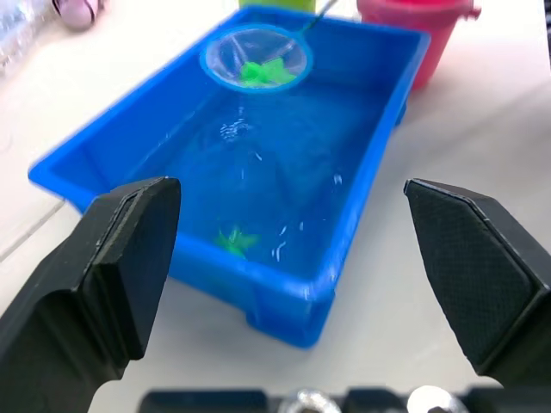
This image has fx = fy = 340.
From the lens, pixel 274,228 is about 24 cm away.
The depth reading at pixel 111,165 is 25 cm.
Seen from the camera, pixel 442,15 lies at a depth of 31 cm.
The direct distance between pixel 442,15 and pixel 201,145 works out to 25 cm.
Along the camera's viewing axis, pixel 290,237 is 24 cm out.
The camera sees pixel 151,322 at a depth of 7 cm.
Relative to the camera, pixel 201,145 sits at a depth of 30 cm.
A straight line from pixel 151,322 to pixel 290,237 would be 17 cm long.
